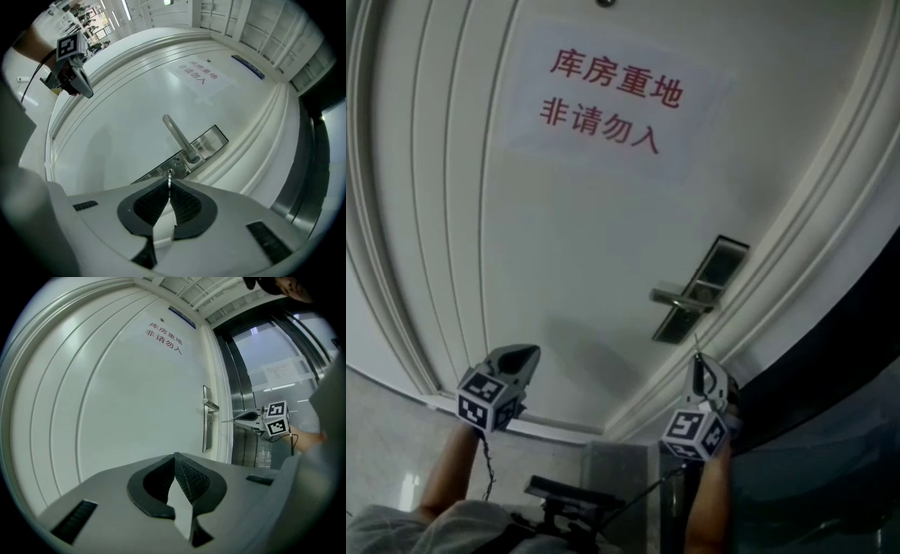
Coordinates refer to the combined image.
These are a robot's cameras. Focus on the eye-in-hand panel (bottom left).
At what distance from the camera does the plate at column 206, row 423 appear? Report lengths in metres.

0.37 m, roughly.

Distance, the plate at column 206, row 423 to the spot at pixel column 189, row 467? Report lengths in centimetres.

It comes to 32 cm.

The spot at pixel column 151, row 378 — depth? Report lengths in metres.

About 0.23 m.

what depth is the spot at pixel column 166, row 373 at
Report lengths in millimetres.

Estimated at 270 mm.

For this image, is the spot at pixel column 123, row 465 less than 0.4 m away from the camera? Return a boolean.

true

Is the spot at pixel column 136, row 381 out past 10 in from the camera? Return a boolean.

false

